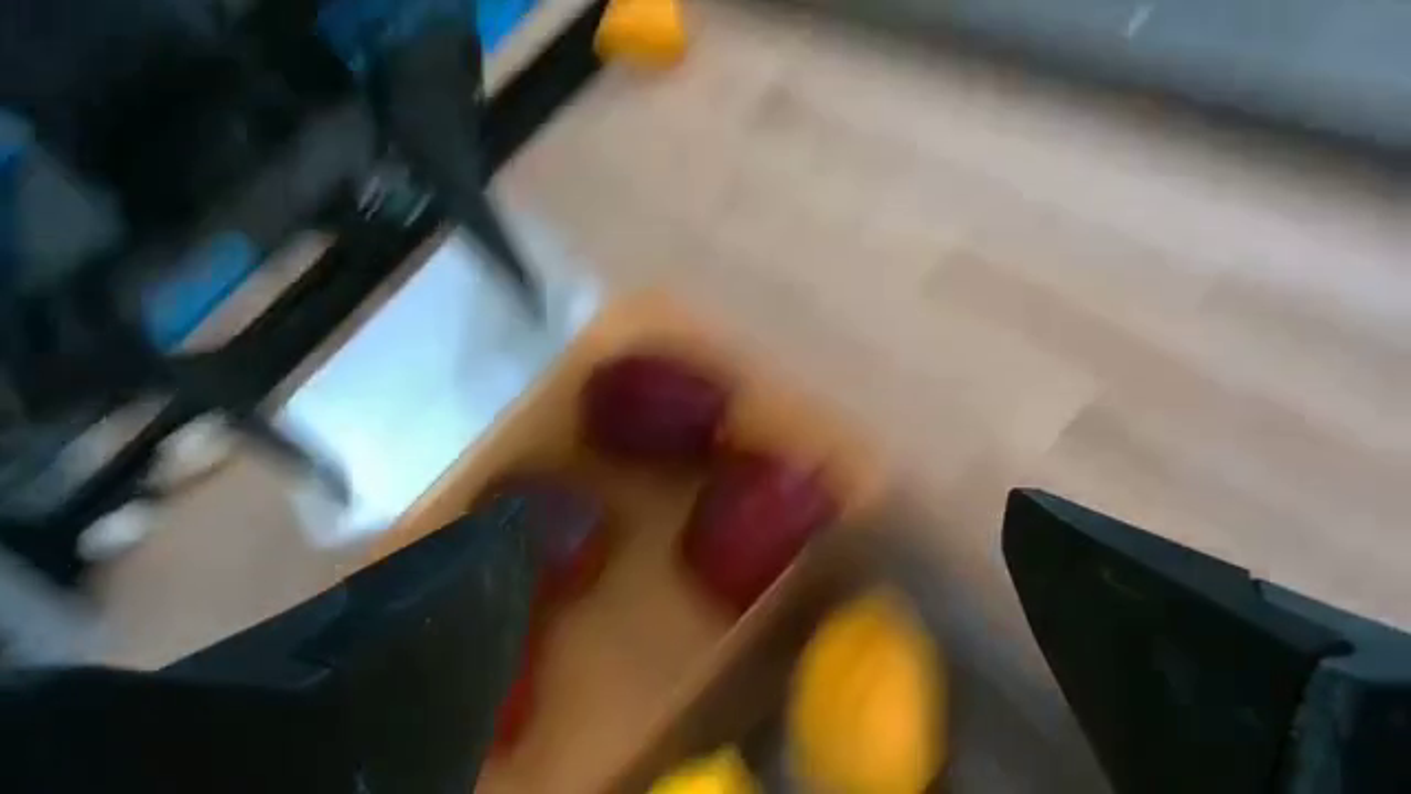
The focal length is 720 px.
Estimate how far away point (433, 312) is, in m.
0.472
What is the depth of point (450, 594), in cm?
7.6
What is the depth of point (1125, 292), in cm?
34.7
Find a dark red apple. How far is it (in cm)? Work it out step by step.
Position in the image: (766, 503)
Opposite edges: (696, 575), (799, 466)
Size in pixels = √((799 − 696)² + (575 − 466)²) = 150 px
Actual size ≈ 6.7 cm
Distance = focal length × actual size ÷ size in pixels = 720 × 6.7 ÷ 150 = 32.2 cm
